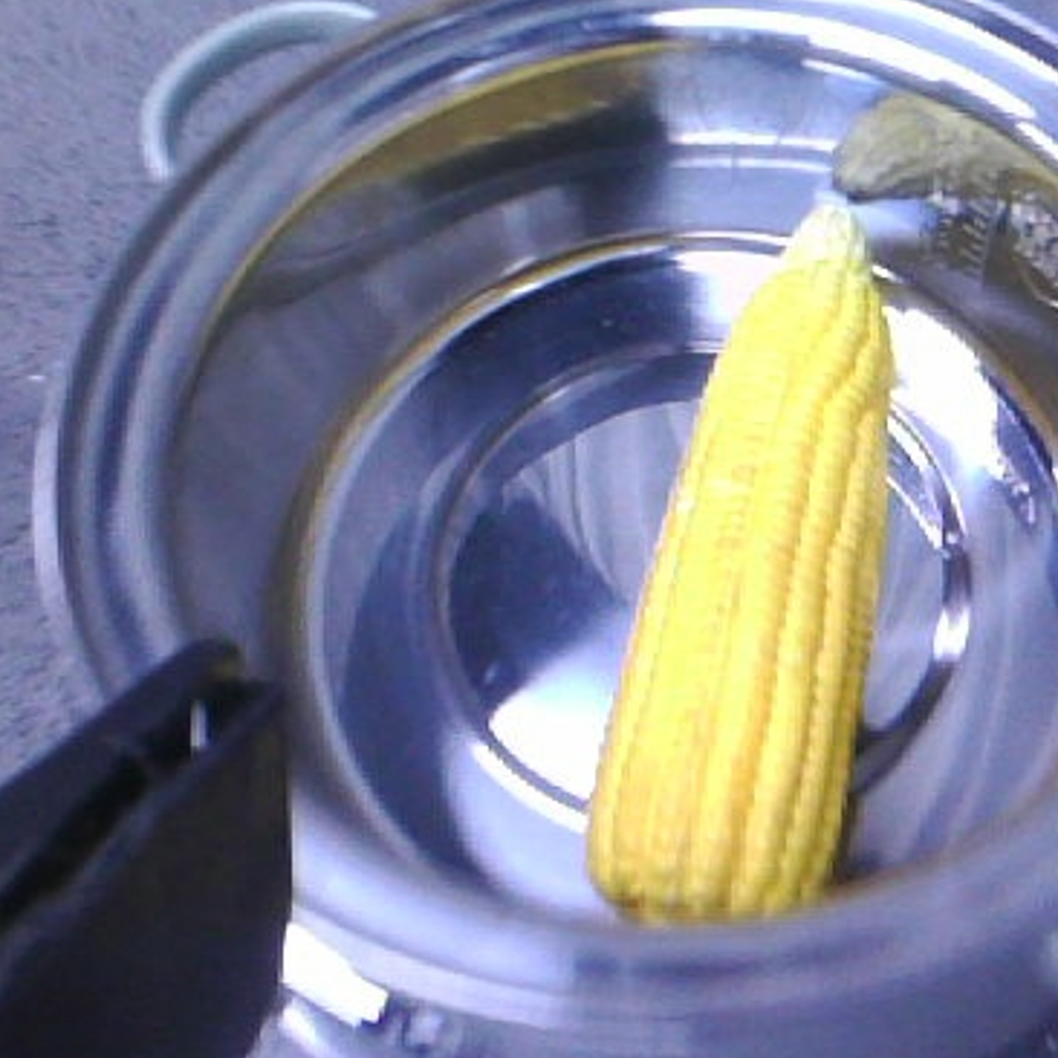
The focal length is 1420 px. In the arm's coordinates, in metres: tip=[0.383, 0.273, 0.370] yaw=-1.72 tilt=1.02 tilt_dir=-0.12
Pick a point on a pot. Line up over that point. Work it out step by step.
Pot: at (374, 411)
Going straight down, the gripper lands at: (759, 1050)
Error right in the image ≈ -0.091 m
Error up in the image ≈ 0.159 m
Image right, in the arm's axes = (cos(yaw), sin(yaw)) = (cos(-1.72), sin(-1.72)) = (-0.149, -0.989)
Image up, in the arm's axes = (-sin(yaw), cos(yaw)) = (0.989, -0.149)
Move = error right * image right + error up * image up = -0.091 * (-0.149, -0.989) + 0.159 * (0.989, -0.149) = (0.171, 0.066) m
Target = tip + move = (0.383, 0.273) + (0.171, 0.066) = (0.554, 0.339) m
Length of the move = sqrt(0.171^2 + 0.066^2) = 0.183 m
Lined up before moving (within 0.02 m)? 0.183 >= 0.02, so no
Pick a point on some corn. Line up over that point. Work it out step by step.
Corn: at (727, 753)
Going straight down, the gripper lands at: (759, 1050)
Error right in the image ≈ -0.004 m
Error up in the image ≈ 0.046 m
Image right, in the arm's axes = (cos(yaw), sin(yaw)) = (cos(-1.72), sin(-1.72)) = (-0.149, -0.989)
Image up, in the arm's axes = (-sin(yaw), cos(yaw)) = (0.989, -0.149)
Move = error right * image right + error up * image up = -0.004 * (-0.149, -0.989) + 0.046 * (0.989, -0.149) = (0.046, -0.003) m
Target = tip + move = (0.383, 0.273) + (0.046, -0.003) = (0.429, 0.270) m
Length of the move = sqrt(0.046^2 + (-0.003)^2) = 0.046 m
Lined up before moving (within 0.02 m)? 0.046 >= 0.02, so no
